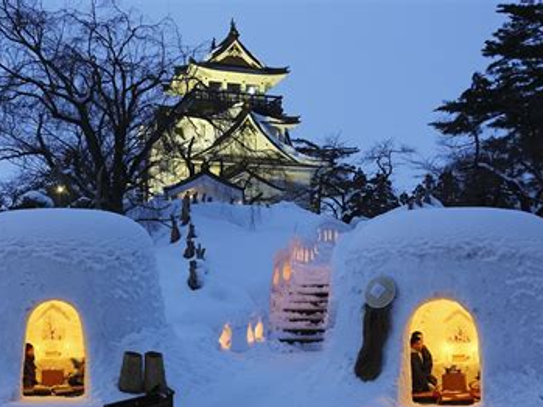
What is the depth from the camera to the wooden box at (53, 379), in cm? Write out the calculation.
Edge pixels: (40, 378), (65, 378)
Real span across the view: about 39.2 cm
Apparent span = 65 - 40 = 25 px
Focal length: about 690 px
Depth = focal length * real span / apparent span = 690 * 39.2 / 25 = 1081.9 cm
